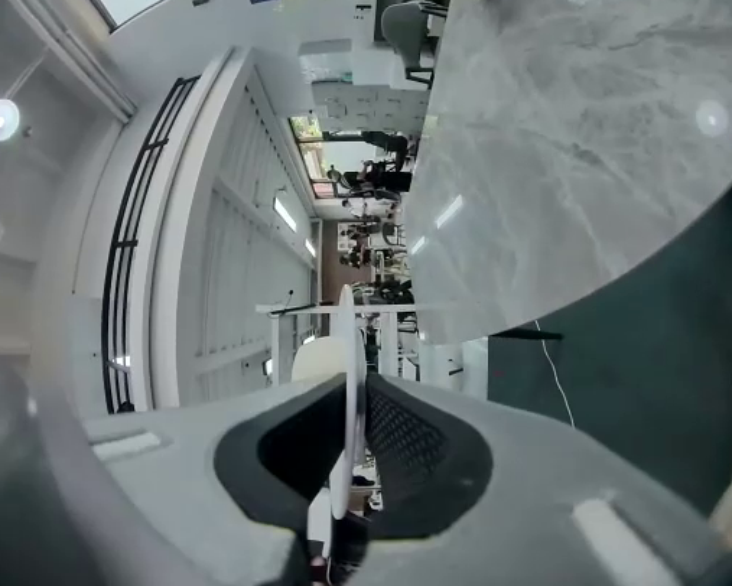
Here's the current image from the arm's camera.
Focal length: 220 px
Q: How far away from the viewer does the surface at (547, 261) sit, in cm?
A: 22.7 centimeters
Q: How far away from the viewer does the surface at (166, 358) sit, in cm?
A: 133.2 centimeters
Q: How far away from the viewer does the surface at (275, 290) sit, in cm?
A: 407.6 centimeters
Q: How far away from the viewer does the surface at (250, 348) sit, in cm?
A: 291.1 centimeters
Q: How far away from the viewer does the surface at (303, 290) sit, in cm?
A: 472.4 centimeters
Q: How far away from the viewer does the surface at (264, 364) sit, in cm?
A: 292.0 centimeters
